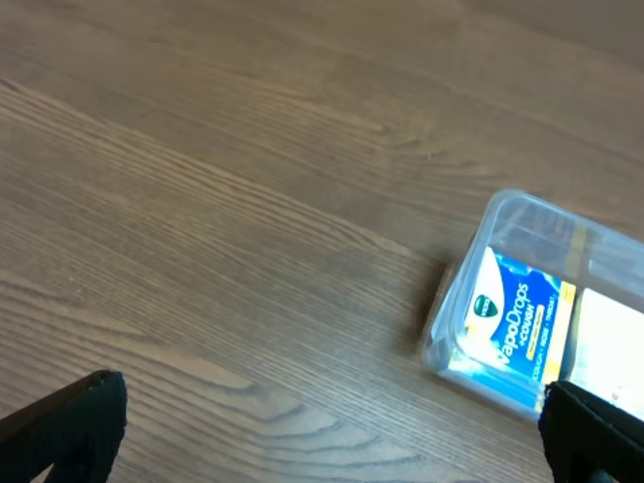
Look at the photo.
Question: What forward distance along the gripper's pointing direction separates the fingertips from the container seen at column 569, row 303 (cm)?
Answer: That'd be 22.6 cm.

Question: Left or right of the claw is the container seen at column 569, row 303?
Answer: Right, judging by the image.

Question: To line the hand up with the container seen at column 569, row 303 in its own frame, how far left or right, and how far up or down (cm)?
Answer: Move the gripper 19.5 cm to the right and 12.9 cm down.

